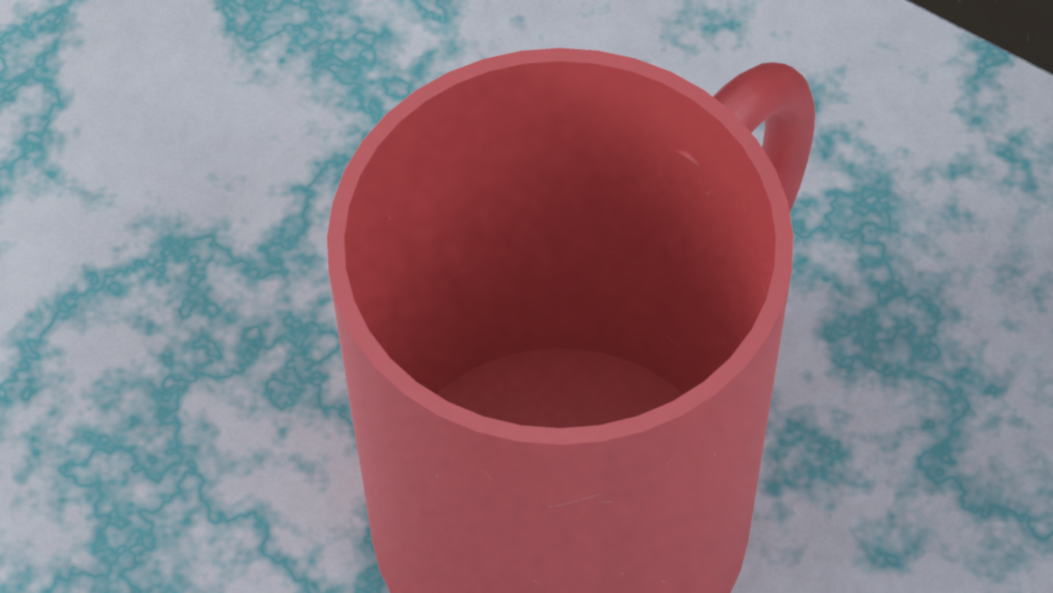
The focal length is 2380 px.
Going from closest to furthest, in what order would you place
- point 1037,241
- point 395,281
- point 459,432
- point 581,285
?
1. point 459,432
2. point 395,281
3. point 581,285
4. point 1037,241

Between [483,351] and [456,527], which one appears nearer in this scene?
[456,527]

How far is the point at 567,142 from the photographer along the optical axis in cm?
45.1

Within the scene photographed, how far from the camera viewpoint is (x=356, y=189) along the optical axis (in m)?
0.416

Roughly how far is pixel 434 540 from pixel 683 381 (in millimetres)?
89

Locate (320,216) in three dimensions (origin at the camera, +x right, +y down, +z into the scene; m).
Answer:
(-0.047, -0.018, 0.542)

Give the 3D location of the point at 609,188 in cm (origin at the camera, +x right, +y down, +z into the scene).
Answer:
(1.6, -2.1, 46.2)

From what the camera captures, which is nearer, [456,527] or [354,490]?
[456,527]

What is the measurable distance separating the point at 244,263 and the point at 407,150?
114 mm

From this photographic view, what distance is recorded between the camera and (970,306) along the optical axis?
528mm

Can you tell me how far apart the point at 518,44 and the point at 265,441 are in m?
0.118

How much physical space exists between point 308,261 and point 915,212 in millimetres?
138

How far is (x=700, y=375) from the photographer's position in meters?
0.499

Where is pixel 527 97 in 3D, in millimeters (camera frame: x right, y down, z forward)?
(0, -37, 438)

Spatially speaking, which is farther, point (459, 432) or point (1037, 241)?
point (1037, 241)

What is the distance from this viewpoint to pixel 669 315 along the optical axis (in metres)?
0.492

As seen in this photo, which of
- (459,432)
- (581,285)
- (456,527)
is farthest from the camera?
(581,285)

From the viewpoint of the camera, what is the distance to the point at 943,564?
497 mm

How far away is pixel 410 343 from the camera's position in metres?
0.485

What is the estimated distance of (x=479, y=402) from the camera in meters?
0.513

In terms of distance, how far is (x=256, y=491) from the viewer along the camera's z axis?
1.664ft

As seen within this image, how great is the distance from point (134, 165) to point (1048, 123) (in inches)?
8.34
